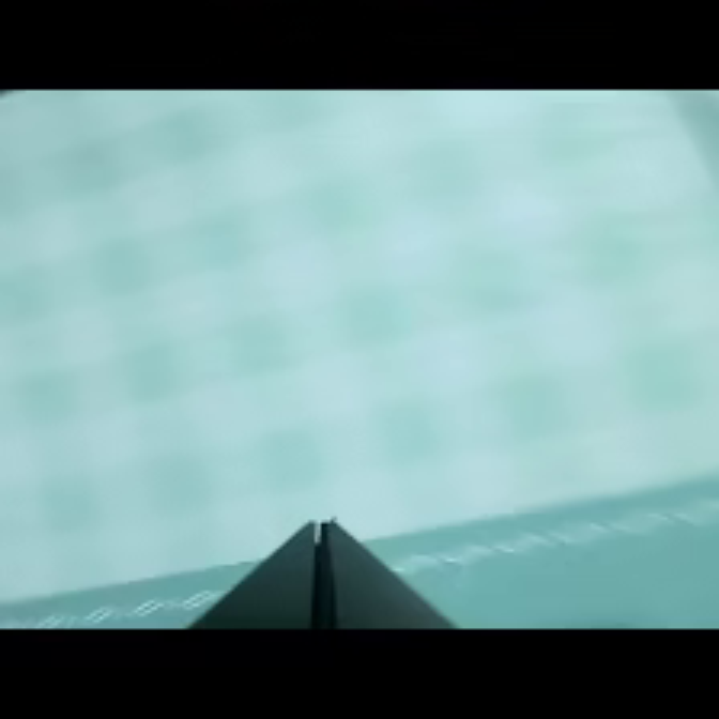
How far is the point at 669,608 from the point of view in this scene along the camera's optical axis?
1.429 feet

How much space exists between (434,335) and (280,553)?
1.077 feet

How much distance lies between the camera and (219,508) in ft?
1.61

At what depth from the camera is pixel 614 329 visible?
0.46 meters

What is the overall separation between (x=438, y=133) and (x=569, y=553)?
0.29 m

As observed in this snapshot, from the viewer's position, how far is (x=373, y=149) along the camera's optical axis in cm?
50.2

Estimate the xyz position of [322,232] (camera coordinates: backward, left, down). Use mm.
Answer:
(-500, -7, -113)

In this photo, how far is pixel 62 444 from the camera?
51.4cm

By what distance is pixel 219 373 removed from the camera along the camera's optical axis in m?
0.50

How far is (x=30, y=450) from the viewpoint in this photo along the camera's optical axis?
51.8 cm

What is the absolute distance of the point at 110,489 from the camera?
504mm

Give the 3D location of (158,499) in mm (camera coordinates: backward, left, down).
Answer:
(-498, 104, 68)

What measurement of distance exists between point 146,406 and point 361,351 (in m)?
0.15

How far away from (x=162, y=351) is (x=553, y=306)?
0.26 meters

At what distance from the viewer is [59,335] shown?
523 mm

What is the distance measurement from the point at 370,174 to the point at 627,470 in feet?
0.83

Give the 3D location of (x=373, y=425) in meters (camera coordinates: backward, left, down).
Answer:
(-0.479, -0.040, 0.017)

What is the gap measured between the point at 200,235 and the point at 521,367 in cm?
23.7
